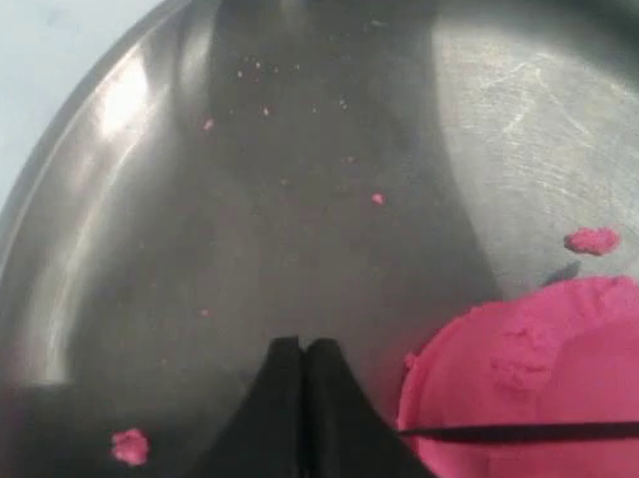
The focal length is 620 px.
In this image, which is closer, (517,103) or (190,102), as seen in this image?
(190,102)

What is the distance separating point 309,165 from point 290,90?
0.022 metres

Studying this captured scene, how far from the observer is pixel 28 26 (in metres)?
0.151

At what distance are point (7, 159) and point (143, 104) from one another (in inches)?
1.28

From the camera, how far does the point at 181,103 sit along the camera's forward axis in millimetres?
150

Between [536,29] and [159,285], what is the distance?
14.2 centimetres

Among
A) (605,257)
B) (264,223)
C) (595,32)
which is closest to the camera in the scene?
(264,223)

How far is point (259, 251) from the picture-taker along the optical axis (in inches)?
5.90

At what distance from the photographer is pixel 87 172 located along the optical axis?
0.134m

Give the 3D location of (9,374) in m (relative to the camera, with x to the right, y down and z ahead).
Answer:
(-0.058, 0.025, 0.117)

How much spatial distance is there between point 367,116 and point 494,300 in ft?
0.196

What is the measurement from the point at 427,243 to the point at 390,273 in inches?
0.57

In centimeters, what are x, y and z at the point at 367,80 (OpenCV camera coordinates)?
(1.3, -4.5, 17.6)

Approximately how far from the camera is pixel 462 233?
170 mm

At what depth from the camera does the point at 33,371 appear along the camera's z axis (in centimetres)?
12.1

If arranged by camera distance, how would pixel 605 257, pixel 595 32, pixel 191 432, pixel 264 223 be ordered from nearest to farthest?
pixel 191 432
pixel 264 223
pixel 605 257
pixel 595 32

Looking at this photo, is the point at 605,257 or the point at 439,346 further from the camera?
the point at 605,257

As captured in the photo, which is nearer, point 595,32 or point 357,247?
point 357,247

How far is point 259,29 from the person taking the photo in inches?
6.38

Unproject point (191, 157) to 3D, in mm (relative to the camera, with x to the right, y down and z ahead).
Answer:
(-31, -20, 150)

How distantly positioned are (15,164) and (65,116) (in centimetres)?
1.8

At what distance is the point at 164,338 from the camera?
13.6 centimetres

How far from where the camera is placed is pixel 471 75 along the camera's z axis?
189 millimetres
